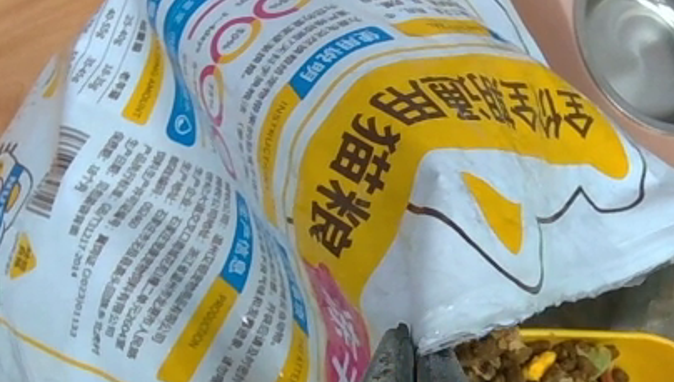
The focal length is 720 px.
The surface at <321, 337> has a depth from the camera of 187mm.
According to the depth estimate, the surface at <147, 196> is 243mm from the camera.
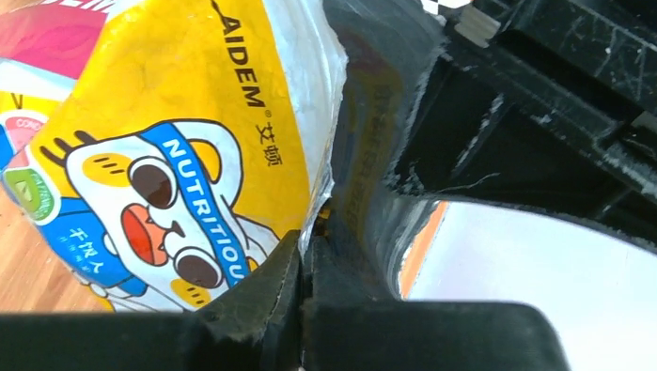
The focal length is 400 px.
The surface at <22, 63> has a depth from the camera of 189mm.
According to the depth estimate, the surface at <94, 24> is 187mm from the camera.
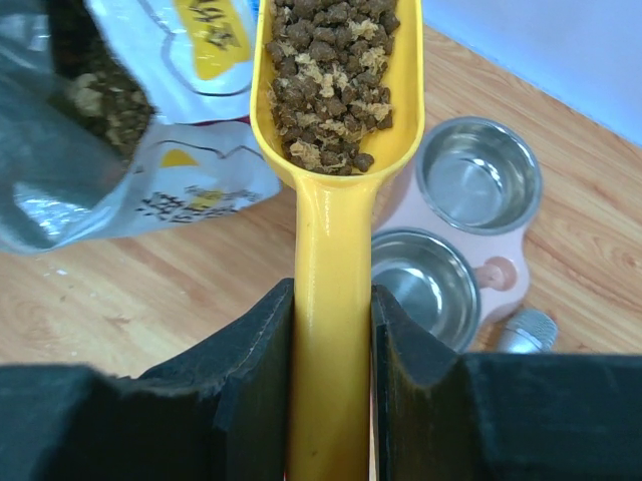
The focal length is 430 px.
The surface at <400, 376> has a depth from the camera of 68mm.
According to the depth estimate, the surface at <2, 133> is 273mm from the camera.
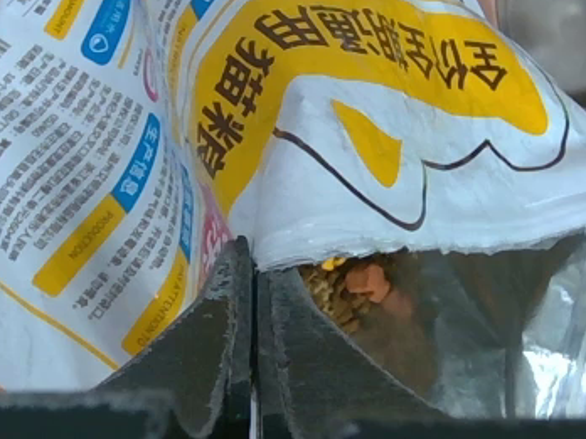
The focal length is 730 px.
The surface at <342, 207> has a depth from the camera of 145mm.
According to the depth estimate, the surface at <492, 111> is 213mm from the camera.
